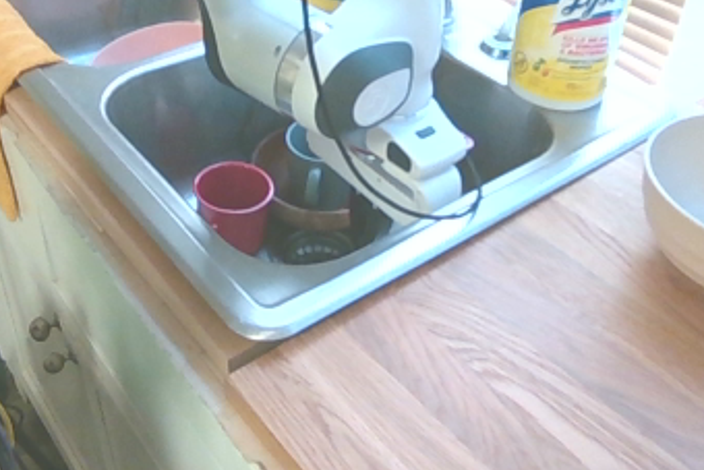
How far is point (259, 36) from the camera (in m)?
0.681
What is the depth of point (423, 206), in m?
0.749
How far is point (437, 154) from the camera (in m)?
0.734
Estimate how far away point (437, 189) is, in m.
0.744
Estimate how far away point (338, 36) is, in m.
0.651
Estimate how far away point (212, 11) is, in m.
0.682
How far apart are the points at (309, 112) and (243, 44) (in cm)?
8.7
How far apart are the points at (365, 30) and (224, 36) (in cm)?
12.2
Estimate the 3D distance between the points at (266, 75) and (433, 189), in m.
0.191
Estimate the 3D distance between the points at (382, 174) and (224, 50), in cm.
20.8
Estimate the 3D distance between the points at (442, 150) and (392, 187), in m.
0.075
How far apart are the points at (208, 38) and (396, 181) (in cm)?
22.9
